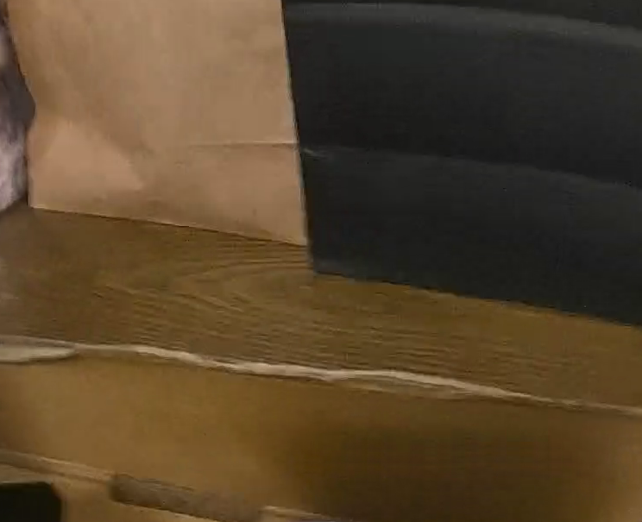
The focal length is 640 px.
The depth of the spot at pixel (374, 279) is 29.6 centimeters.
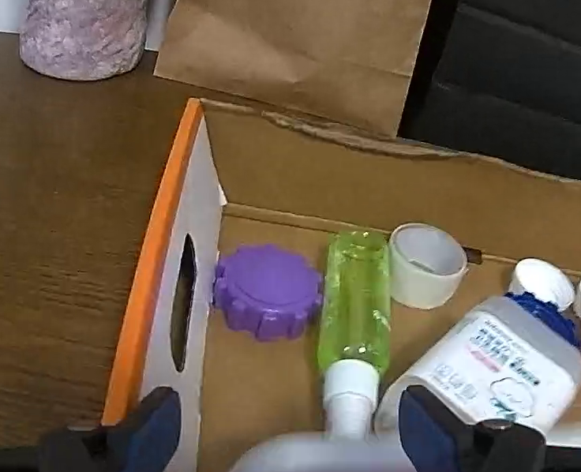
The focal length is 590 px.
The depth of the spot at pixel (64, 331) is 25.1 centimeters.
